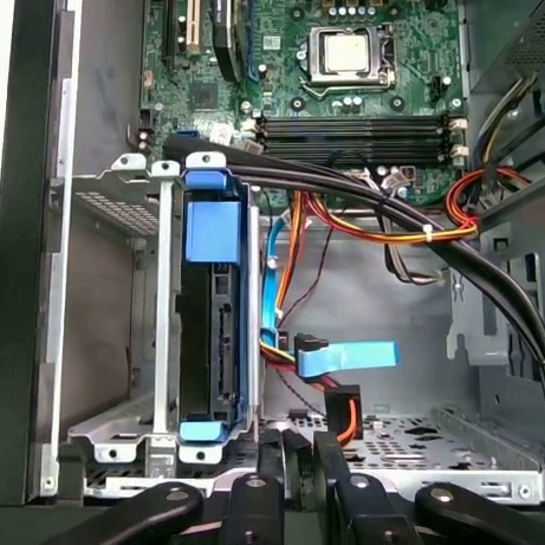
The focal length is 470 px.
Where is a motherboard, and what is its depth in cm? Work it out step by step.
Pixel: (365, 84)
Opposite edges: (142, 91), (461, 91)
Size in the image = 461 − 142 = 319 px
True size ≈ 24.1 cm
Distance = focal length × true size ÷ size in the image = 470 × 24.1 ÷ 319 = 35.5 cm
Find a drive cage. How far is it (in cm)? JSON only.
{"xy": [117, 433], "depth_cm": 20.2}
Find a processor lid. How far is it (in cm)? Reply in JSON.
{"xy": [348, 54], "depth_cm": 35.0}
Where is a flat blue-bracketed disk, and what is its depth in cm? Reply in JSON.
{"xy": [211, 322], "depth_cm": 19.8}
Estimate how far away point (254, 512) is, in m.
0.096
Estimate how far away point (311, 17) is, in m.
0.359
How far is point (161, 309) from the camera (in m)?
0.199
